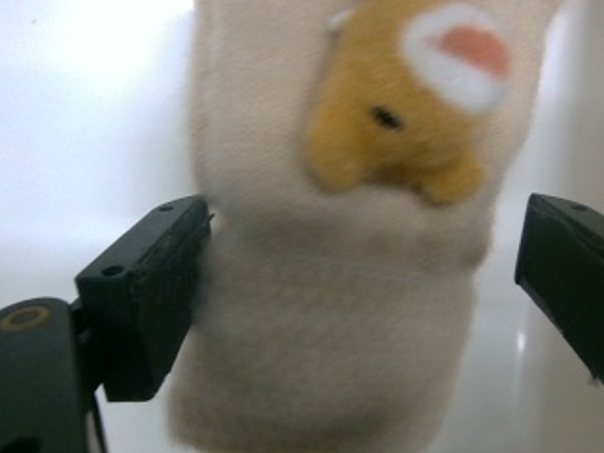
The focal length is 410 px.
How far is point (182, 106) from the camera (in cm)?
11.6
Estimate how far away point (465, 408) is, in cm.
14.5
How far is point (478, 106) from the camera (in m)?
0.07
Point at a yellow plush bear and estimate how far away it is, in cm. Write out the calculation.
Position in the image: (414, 85)
Edge pixels: (321, 88), (491, 107)
Apparent size = √((491 − 321)² + (107 − 88)²) = 171 px
Physical size ≈ 3.0 cm
Depth = focal length × physical size / apparent size = 410 × 3.0 / 171 = 7.2 cm
